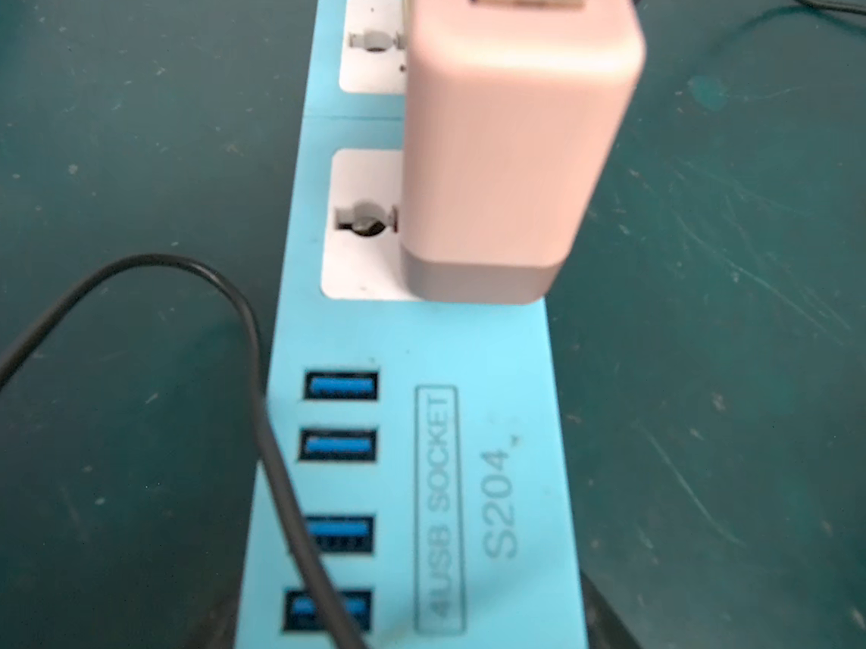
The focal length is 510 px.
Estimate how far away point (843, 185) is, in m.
0.141
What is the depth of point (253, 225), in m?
0.123
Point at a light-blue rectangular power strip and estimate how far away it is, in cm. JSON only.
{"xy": [461, 590], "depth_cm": 7.0}
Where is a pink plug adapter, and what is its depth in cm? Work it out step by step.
Location: (522, 76)
Edges: (407, 87), (632, 93)
Size in pixels = √((632 − 407)² + (93 − 87)²) = 225 px
Real size ≈ 2.4 cm
Depth = focal length × real size ÷ size in pixels = 510 × 2.4 ÷ 225 = 5.4 cm
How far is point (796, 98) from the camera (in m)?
0.155
